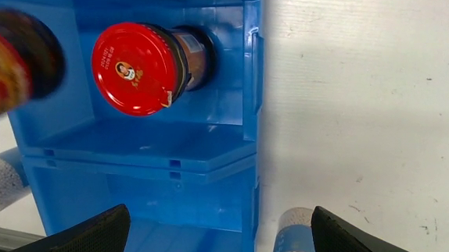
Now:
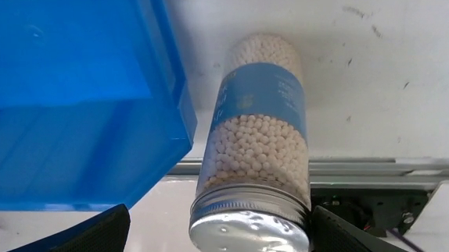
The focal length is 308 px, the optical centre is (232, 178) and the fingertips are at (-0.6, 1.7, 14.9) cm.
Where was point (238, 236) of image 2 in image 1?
out of view
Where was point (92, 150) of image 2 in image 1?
out of view
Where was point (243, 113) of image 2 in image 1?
[294, 250]
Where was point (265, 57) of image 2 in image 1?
[304, 222]
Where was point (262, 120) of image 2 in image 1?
out of view
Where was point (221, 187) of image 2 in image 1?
out of view
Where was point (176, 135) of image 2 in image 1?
out of view
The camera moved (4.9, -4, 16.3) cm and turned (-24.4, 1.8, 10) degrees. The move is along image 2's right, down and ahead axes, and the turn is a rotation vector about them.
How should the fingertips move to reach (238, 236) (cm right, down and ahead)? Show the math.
Same point in image 1: out of view, so can't triangulate
Depth by eye: about 13.7 cm
Right of the camera = (x - centre x) * depth / focal length = (238 - 232) * 13.7 / 308 = 0.3 cm
Down from the camera = (y - centre y) * depth / focal length = (236 - 178) * 13.7 / 308 = 2.6 cm
From the fingertips = (right, down, depth) - fingertips = (0.3, 2.6, 13.7) - (-0.6, 1.7, 14.9) = (0.9, 0.9, -1.2) cm
If I closed now, would that point be between the fingertips? yes
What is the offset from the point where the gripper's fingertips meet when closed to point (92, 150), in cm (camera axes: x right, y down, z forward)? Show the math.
Same point in image 1: out of view, so can't triangulate
Depth by eye: about 23.9 cm
Right of the camera = (x - centre x) * depth / focal length = (92 - 232) * 23.9 / 308 = -10.9 cm
Down from the camera = (y - centre y) * depth / focal length = (150 - 178) * 23.9 / 308 = -2.2 cm
From the fingertips = (right, down, depth) - fingertips = (-10.9, -2.2, 23.9) - (-0.6, 1.7, 14.9) = (-10.3, -3.9, 9.0) cm
If I closed now, would that point be between the fingertips? no
